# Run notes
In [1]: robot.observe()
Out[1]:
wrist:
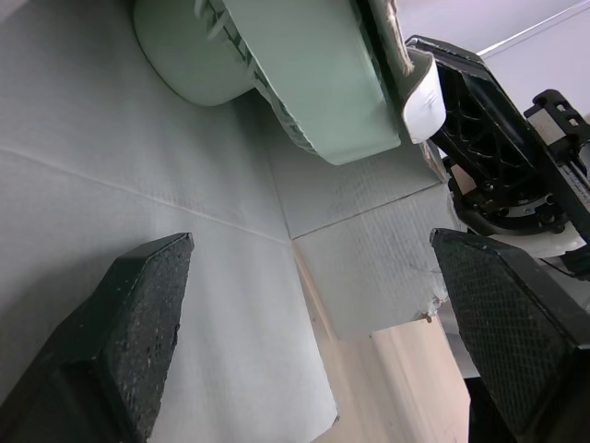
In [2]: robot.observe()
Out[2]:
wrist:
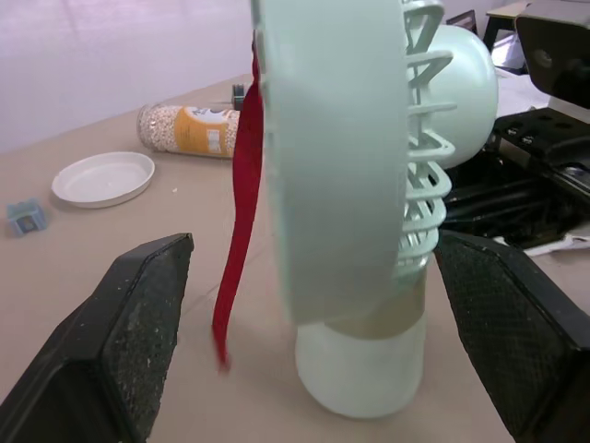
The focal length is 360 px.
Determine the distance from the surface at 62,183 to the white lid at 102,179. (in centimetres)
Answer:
4.0
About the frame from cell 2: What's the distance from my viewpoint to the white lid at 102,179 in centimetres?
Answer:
40.9
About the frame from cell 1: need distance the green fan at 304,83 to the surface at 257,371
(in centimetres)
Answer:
8.9
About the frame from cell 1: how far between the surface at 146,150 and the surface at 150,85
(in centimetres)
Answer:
2.9
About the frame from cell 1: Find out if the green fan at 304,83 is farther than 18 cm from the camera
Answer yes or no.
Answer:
No
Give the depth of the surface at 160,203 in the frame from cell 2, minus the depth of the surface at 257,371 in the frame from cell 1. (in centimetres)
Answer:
26.8
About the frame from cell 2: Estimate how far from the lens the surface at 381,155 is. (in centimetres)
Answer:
6.8
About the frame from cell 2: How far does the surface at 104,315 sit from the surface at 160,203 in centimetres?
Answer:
34.6
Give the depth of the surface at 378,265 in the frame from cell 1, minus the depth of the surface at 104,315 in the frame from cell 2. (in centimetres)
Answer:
12.1
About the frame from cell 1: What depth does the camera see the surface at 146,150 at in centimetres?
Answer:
10.8
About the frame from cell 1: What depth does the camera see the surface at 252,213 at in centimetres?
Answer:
15.6
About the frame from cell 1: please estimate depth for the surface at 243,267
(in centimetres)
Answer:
13.4
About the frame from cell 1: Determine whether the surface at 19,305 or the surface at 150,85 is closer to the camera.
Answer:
surface at 19,305
